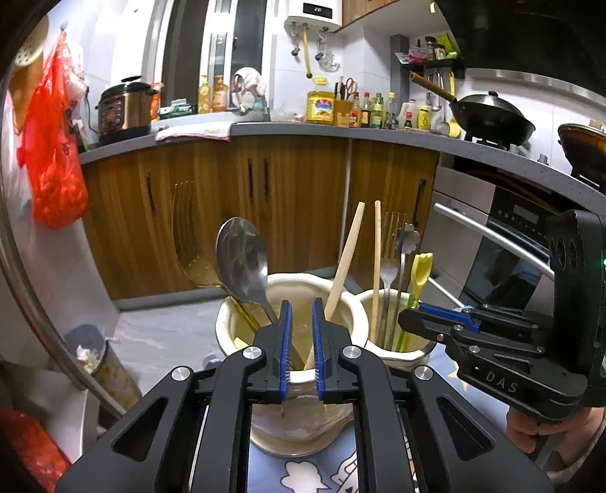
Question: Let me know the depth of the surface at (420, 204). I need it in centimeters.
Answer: Approx. 64.5 cm.

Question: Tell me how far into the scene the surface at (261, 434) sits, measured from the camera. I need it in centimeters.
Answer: Approx. 15.8 cm.

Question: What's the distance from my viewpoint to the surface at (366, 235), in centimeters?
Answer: Approx. 95.9 cm.

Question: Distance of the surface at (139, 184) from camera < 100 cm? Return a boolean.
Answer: True

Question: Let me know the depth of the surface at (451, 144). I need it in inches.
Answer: Approx. 18.1 in.

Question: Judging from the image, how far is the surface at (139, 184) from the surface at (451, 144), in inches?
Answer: Approx. 40.3 in.

